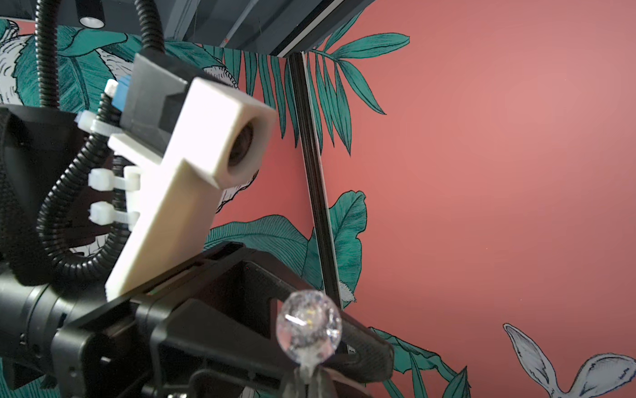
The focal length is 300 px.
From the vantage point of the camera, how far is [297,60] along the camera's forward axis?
2.912 ft

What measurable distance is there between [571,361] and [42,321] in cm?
67.0

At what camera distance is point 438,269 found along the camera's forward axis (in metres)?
0.658

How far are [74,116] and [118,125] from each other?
4.2 centimetres

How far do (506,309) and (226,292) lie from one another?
0.591m

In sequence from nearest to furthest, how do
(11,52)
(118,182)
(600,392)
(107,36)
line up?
1. (118,182)
2. (600,392)
3. (11,52)
4. (107,36)

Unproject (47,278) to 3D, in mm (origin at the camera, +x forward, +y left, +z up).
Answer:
(130, 123, -34)

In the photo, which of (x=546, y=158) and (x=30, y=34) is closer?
(x=546, y=158)

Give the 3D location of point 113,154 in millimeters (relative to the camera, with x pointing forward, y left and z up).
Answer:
(120, 83, 17)

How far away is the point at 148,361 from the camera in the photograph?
10.6 cm

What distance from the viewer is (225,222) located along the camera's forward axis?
2.401ft

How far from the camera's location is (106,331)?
0.097 m

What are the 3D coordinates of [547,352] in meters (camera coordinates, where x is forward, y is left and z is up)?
(0.520, -0.381, -0.240)

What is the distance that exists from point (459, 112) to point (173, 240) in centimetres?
59.5

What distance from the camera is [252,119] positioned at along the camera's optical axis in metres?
0.110

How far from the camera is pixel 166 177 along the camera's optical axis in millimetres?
104

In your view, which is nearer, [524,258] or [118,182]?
[118,182]

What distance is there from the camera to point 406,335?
736 millimetres

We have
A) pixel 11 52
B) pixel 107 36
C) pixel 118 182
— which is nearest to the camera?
pixel 118 182

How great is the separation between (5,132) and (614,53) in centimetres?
62.5

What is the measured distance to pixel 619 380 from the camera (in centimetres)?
45.5

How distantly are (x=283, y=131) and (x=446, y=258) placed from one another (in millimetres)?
515

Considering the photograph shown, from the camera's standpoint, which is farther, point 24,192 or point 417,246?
point 417,246
